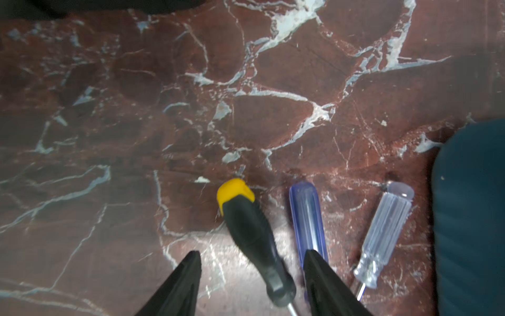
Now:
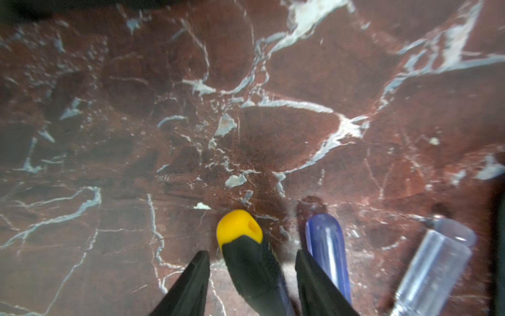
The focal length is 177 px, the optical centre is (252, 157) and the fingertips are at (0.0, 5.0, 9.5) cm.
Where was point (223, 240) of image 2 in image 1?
[223, 199]
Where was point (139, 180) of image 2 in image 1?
[146, 158]
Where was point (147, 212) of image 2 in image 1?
[153, 186]
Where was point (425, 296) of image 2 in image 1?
[381, 242]
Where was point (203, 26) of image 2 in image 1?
[202, 29]
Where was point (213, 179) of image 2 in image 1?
[212, 156]
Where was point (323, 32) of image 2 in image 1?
[298, 38]
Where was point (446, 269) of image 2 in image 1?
[395, 220]
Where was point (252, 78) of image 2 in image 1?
[243, 73]
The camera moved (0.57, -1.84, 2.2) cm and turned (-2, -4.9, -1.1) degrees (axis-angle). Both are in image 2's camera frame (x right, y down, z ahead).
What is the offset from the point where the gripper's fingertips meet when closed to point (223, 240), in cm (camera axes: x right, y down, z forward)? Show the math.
Same point in image 1: (223, 199)
Lens distortion: small
With the camera's turn undone = (223, 199) rotated by (2, 4.9, 1.1) degrees = (238, 192)
Shift in y = 192 − 240 = -48 px
Pixels from centre = 192 − 157 = 35 px
Depth = (focal length × move down − pixels from centre × move ahead) ÷ shift = (177 × (-1.84) − 35 × 2.2) ÷ (-48) = (-325.68 − 77) ÷ (-48) = -402.68 ÷ (-48) = 8.4 cm
Right of the camera ≈ -1.4 cm
Down from the camera ≈ 3.7 cm
From the fingertips = (right, down, depth) − fingertips = (-1.4, 3.7, 8.4) − (0.0, 5.0, 9.5) = (-1.4, -1.3, -1.1) cm
Would the fingertips close on that exact spot? maybe
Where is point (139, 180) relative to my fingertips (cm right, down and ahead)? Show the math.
Same point in image 1: (146, 158)
Lens distortion: small
With the camera's turn undone = (146, 158) rotated by (2, 4.9, 1.1) degrees = (166, 150)
Shift in y = 150 − 180 = -30 px
Pixels from centre = 150 − 157 = -7 px
Depth = (focal length × move down − pixels from centre × move ahead) ÷ shift = (177 × (-1.84) − (-7) × 2.2) ÷ (-30) = (-325.68 − (-15.4)) ÷ (-30) = -310.28 ÷ (-30) = 10.3 cm
Right of the camera = (x − centre x) × depth ÷ focal length = (139 − 252) × 10.3 ÷ 177 = -6.6 cm
Down from the camera = (y − centre y) × depth ÷ focal length = (180 − 157) × 10.3 ÷ 177 = 1.3 cm
From the fingertips = (right, down, depth) − fingertips = (-6.6, 1.3, 10.3) − (0.0, 5.0, 9.5) = (-6.6, -3.7, 0.8) cm
Would the fingertips close on that exact spot? no
